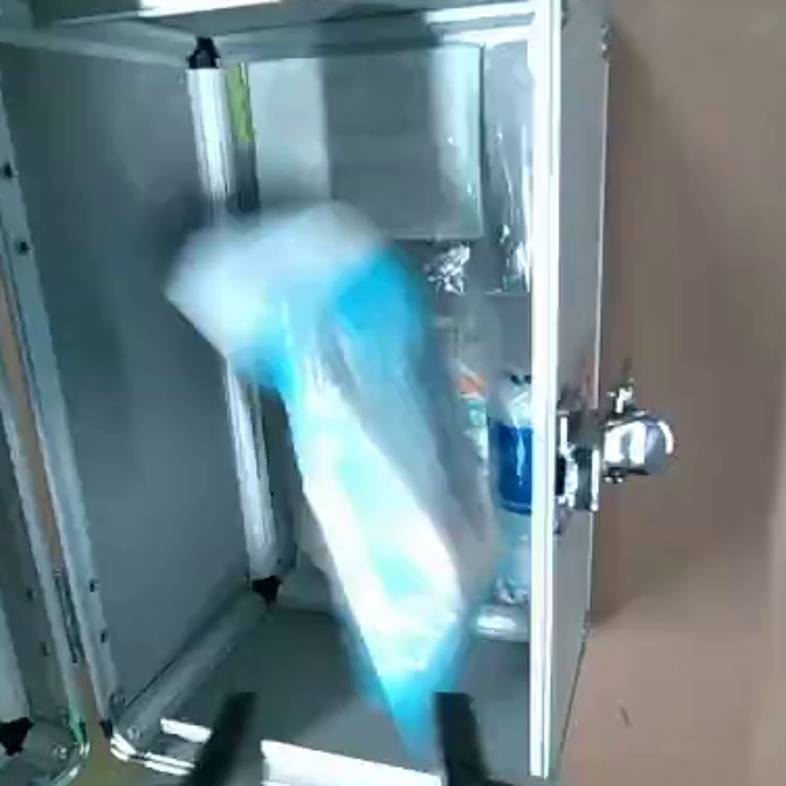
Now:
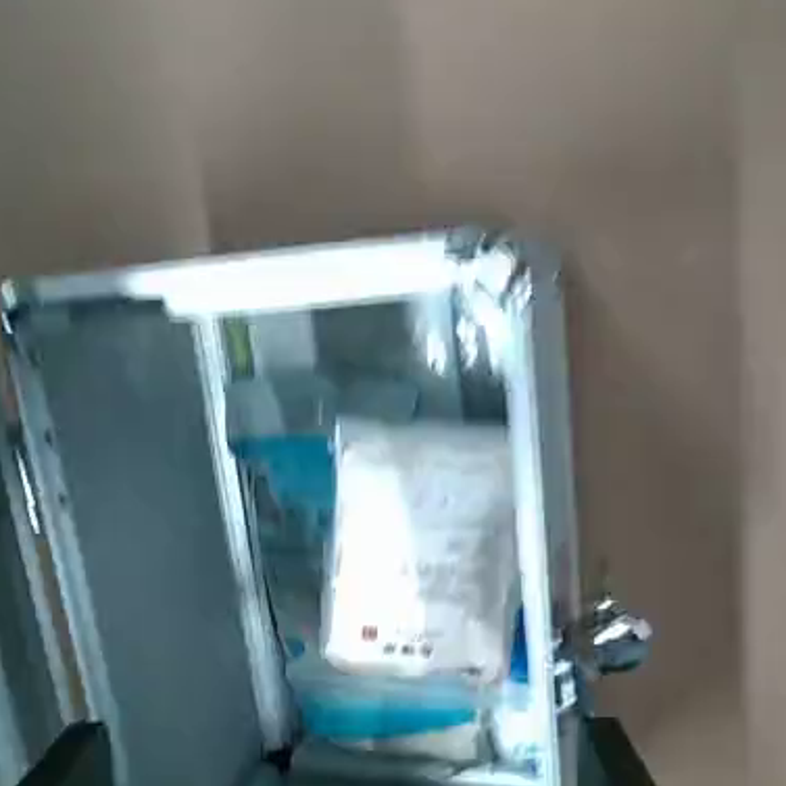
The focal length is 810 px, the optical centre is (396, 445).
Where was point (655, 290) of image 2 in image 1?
[730, 63]
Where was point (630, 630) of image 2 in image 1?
[649, 430]
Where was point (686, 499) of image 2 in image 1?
[736, 321]
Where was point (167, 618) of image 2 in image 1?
[146, 409]
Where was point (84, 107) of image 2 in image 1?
out of view
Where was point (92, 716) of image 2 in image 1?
[53, 495]
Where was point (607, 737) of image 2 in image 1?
on the gripper
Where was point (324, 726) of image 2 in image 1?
[313, 555]
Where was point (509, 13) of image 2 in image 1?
out of view
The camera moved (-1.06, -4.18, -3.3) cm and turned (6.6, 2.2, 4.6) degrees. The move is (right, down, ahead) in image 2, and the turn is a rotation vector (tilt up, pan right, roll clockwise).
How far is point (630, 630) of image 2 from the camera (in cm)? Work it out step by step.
Match in image 1: (649, 430)
Lens distortion: small
With the camera's turn undone = (649, 430) rotated by (-6.6, -2.2, -4.6) degrees = (618, 504)
Shift in y = 504 - 630 = -126 px
Pixels from centre = 504 - 445 = 59 px
Depth = (focal length × move down - pixels from centre × move ahead) / shift = (810 × (-4.18) - 59 × (-3.3)) / (-126) = (-3385.8 - (-194.7)) / (-126) = -3191.1 / (-126) = 25.3 cm
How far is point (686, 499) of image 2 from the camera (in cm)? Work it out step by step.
Match in image 1: (736, 321)
Lens distortion: small
With the camera's turn undone = (736, 321) rotated by (-6.6, -2.2, -4.6) degrees = (689, 391)
Shift in y = 391 - 499 = -108 px
Pixels from centre = 391 - 445 = -54 px
Depth = (focal length × move down - pixels from centre × move ahead) / shift = (810 × (-4.18) - (-54) × (-3.3)) / (-108) = (-3385.8 - 178.2) / (-108) = -3564 / (-108) = 33.0 cm
